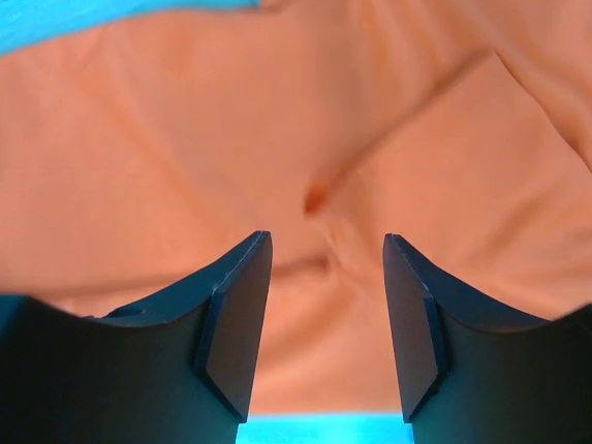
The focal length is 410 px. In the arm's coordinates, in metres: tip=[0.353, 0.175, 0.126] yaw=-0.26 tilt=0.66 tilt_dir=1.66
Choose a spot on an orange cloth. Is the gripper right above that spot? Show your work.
Orange cloth: at (458, 100)
Spot straight below the gripper: (373, 180)
Gap right in the image ≈ 0.047 m
Gap up in the image ≈ 0.050 m
Image right, in the arm's axes = (cos(yaw), sin(yaw)) = (cos(-0.26), sin(-0.26)) = (0.966, -0.257)
Image up, in the arm's axes = (-sin(yaw), cos(yaw)) = (0.257, 0.966)
Move = gap right · image right + gap up · image up = 0.047 · (0.966, -0.257) + 0.050 · (0.257, 0.966) = (0.058, 0.036) m
Target = tip + move = (0.353, 0.175) + (0.058, 0.036) = (0.411, 0.211) m
Distance to move = √(0.058² + 0.036²) = 0.068 m
Lined up (within 0.02 m)? 0.068 ≥ 0.02, so no
